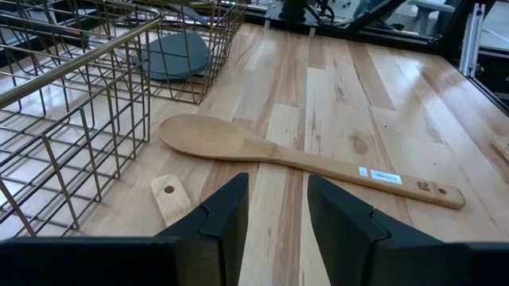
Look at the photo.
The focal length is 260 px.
[request] Along the gripper's pointing direction, how far is the fingertip plane from the wooden spoon at (202,136)?
[reply] 17.5 cm
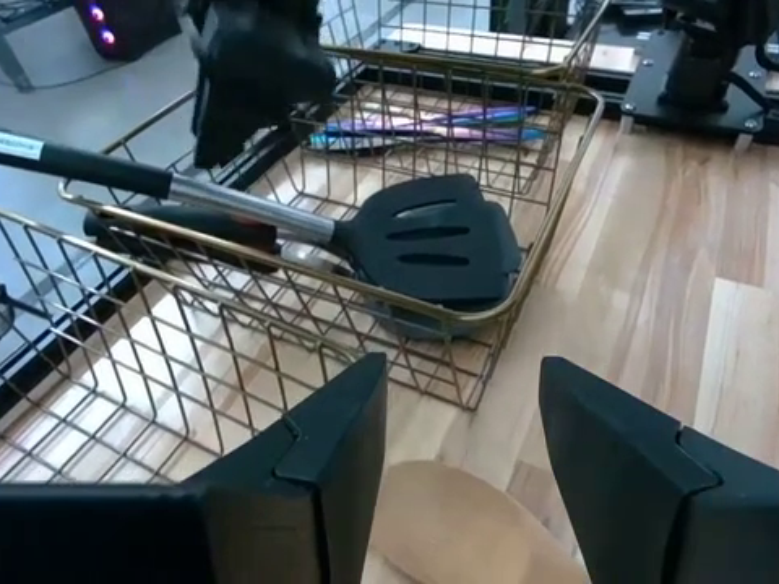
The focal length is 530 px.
[request] Along the gripper's pointing direction, how far is the fingertip plane from the light wooden spatula at (458,536)?
[reply] 12.3 cm
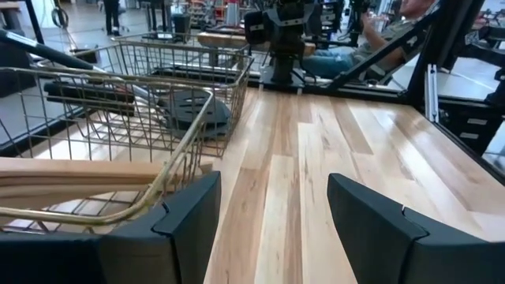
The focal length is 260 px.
[request] Along the gripper's pointing direction, how far is the fingertip plane from the white sticker at (14,36)?
[reply] 27.4 cm
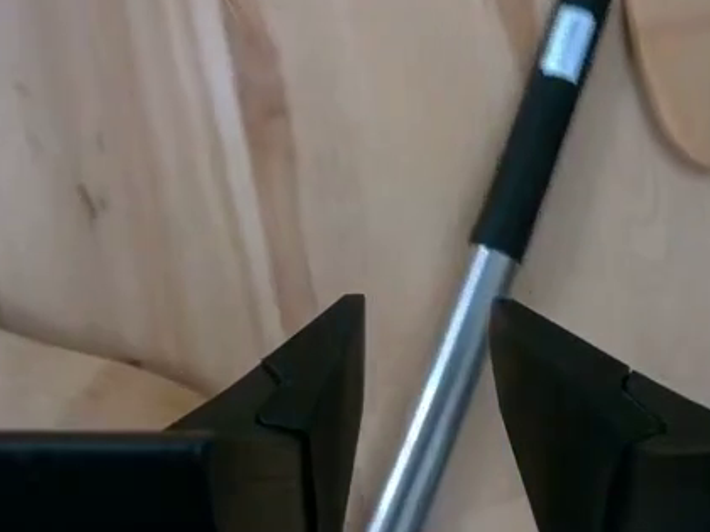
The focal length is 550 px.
[request] Along the gripper's pointing direction, how far is the fingertip plane from the slim black utensil handle at (567,51)?
[reply] 12.4 cm
